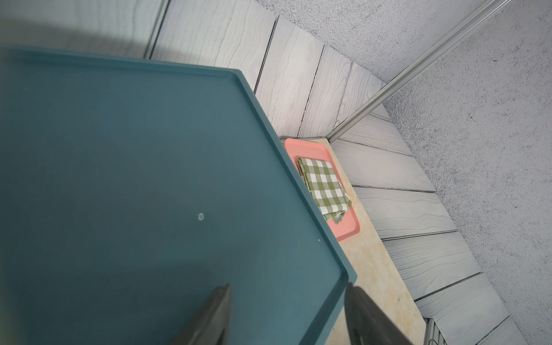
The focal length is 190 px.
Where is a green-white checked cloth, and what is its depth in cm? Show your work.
Pixel: (332, 200)
Edges: (310, 159), (342, 218)
Apparent span = sqrt((342 - 310)**2 + (218 - 159)**2) = 67 px
Real span ~ 18.6 cm
Distance from the camera = focal length * real span / apparent span = 190 * 18.6 / 67 = 52.7 cm
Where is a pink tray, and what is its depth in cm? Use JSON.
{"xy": [300, 149], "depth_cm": 57.4}
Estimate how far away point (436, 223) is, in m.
0.630
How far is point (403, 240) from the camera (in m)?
0.694
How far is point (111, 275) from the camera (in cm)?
8.5
